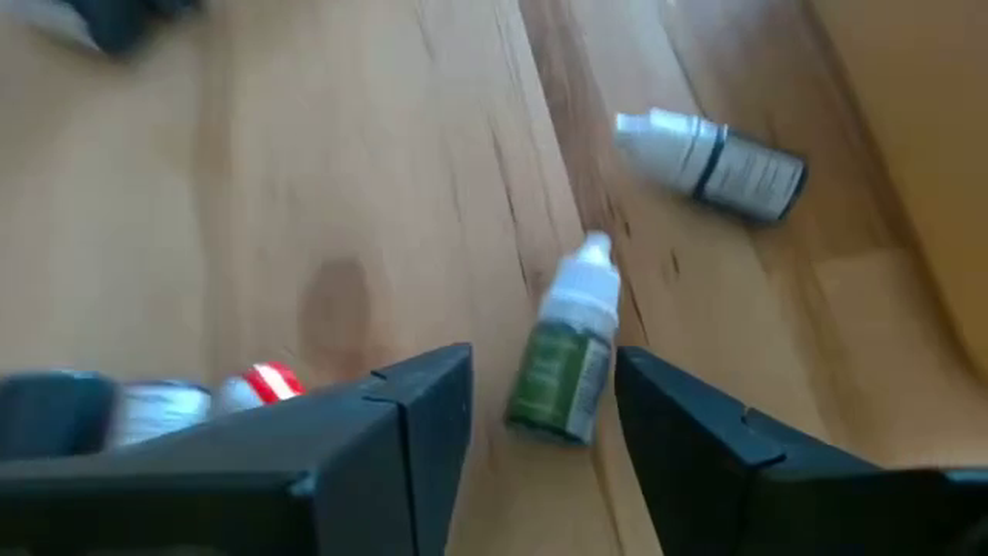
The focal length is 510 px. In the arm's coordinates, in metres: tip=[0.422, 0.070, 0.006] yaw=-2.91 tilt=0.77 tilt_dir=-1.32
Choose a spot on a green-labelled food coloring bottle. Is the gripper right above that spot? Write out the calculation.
Green-labelled food coloring bottle: at (567, 363)
Where the gripper would land: (551, 366)
Error right in the picture: about 0.002 m
Error up in the picture: about 0.000 m
Picture right, in the arm's axes = (cos(yaw), sin(yaw)) = (cos(-2.91), sin(-2.91)) = (-0.973, -0.230)
Picture up, in the arm's axes = (-sin(yaw), cos(yaw)) = (0.230, -0.973)
Move = error right * picture right + error up * picture up = 0.002 * (-0.973, -0.230) + 0.000 * (0.230, -0.973) = (-0.002, 0.000) m
New position = tip + move = (0.422, 0.070) + (-0.002, 0.000) = (0.420, 0.070) m
Distance to move = sqrt((-0.002)^2 + 0.000^2) = 0.002 m
Lined up (within 0.02 m)? 0.002 < 0.02, so yes
